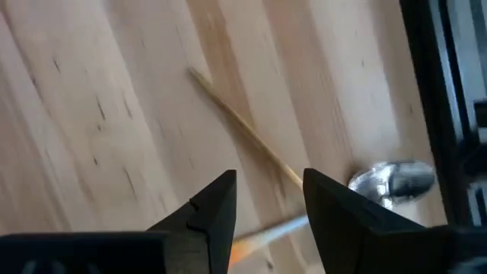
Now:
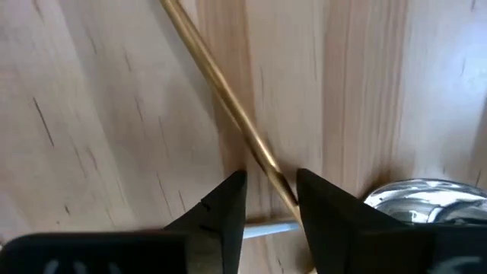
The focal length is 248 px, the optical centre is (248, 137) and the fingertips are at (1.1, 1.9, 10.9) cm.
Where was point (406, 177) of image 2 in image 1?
[367, 166]
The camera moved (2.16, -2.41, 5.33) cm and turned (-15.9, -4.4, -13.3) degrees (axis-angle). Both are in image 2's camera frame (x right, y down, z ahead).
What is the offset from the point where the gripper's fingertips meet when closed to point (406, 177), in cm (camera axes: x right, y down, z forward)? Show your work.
In image 1: (367, 166)
Lens distortion: small
With the camera's turn undone = (367, 166) rotated by (15.9, 4.4, 13.3) degrees = (388, 127)
Parallax in y = 127 - 177 = -50 px
Pixels from centre = 127 - 137 = -10 px
Depth = (focal length × move down - pixels from centre × move ahead) / parallax = (248 × (-2.41) - (-10) × 5.33) / (-50) = (-597.68 - (-53.3)) / (-50) = -544.38 / (-50) = 10.9 cm
Right of the camera = (x - centre x) × depth / focal length = (406 - 248) × 10.9 / 248 = 6.9 cm
Down from the camera = (y - centre y) × depth / focal length = (177 - 137) × 10.9 / 248 = 1.8 cm
Offset = (right, down, depth) - fingertips = (6.9, 1.8, 10.9) - (1.1, 1.9, 10.9) = (5.8, -0.1, 0.0) cm
Would the fingertips close on that exact spot? no
